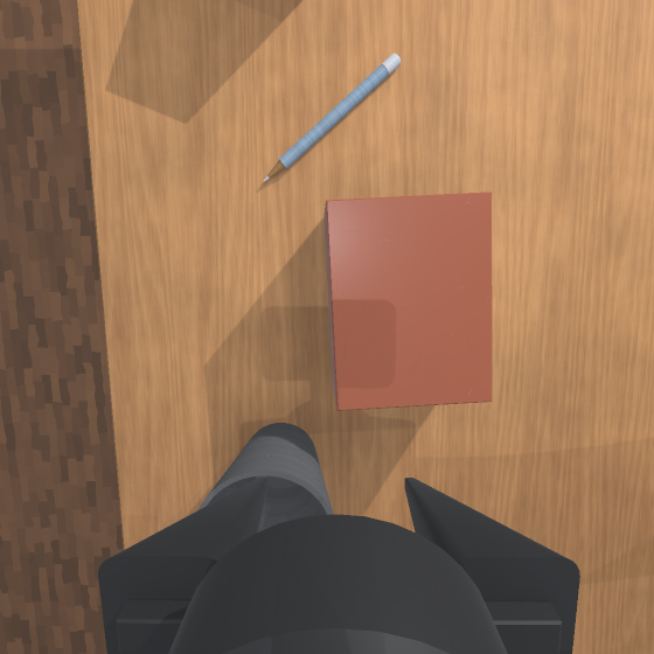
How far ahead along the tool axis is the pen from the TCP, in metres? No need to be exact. 0.18 meters.
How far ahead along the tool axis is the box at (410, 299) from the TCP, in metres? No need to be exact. 0.11 meters.
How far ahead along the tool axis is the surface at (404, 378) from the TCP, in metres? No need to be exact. 0.11 meters.
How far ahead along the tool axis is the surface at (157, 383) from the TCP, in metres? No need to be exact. 0.17 meters.
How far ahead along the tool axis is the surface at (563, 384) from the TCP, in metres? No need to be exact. 0.19 meters.
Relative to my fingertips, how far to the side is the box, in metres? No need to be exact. Right by 0.05 meters.
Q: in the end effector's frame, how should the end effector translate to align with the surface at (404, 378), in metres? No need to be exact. Right by 0.04 meters, up by 0.01 meters.
